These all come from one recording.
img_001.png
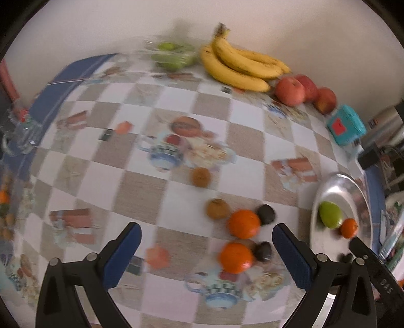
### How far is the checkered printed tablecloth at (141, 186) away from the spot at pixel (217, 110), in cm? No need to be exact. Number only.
18

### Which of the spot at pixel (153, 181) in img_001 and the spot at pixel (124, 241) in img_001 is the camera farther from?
spot at pixel (153, 181) in img_001

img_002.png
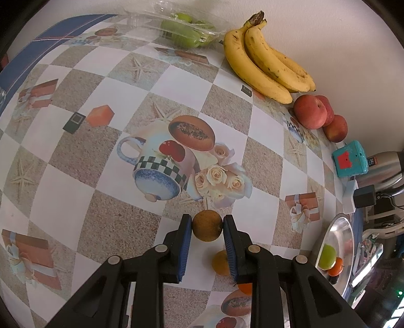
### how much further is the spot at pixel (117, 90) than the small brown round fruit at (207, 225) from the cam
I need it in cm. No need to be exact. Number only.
4

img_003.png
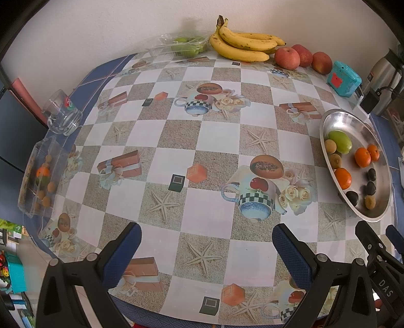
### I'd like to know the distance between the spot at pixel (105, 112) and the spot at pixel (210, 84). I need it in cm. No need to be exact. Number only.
26

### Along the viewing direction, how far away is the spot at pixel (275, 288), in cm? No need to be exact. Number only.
14

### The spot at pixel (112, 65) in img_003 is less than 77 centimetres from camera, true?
Yes

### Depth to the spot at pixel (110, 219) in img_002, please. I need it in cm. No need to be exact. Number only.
11

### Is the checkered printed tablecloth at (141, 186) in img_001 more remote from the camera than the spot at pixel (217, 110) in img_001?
No

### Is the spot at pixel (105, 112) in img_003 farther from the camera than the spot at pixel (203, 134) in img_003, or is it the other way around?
spot at pixel (105, 112) in img_003

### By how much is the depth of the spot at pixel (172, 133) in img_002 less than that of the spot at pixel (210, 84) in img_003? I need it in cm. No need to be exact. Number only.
15

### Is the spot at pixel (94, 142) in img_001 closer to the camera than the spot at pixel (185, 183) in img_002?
No

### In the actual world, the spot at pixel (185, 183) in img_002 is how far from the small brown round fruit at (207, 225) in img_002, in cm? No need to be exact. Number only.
5

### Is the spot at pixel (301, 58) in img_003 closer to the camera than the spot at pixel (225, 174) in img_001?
No

